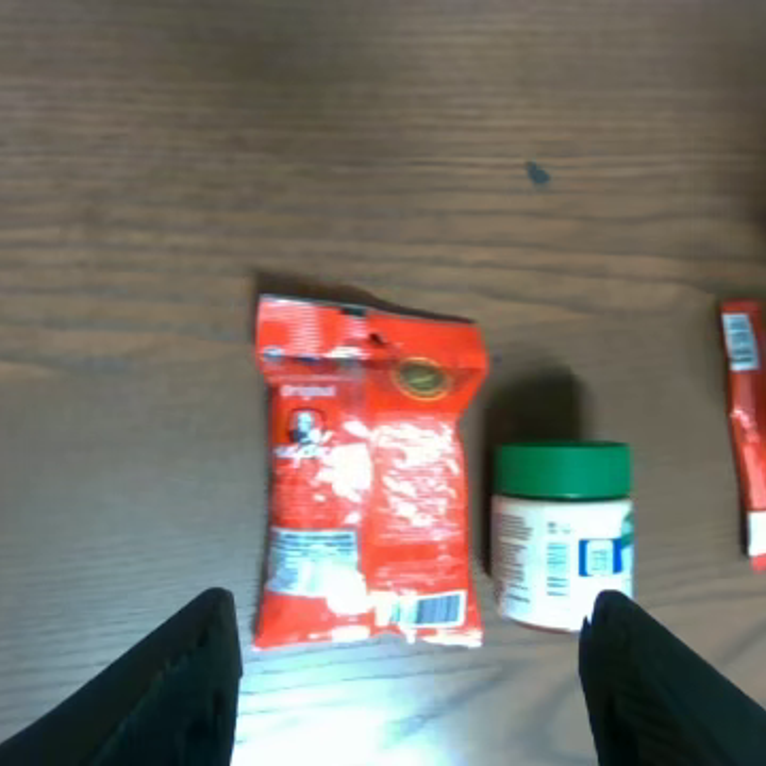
Checking: how far is the thin red crinkly packet at [373, 373] from my camera right now?
A. 21 cm
B. 33 cm

B

How far is the barcode at [743, 352] displaced sideways from the gripper fingers?
A. right 20 cm
B. left 20 cm

A

How far ahead, along the approach direction, is the barcode at [743, 352] from the gripper fingers?
A. 16 cm
B. 30 cm
C. 9 cm

B

Tell me whether the thin red crinkly packet at [373, 373] sits left of the fingers.
A. Yes
B. No

A

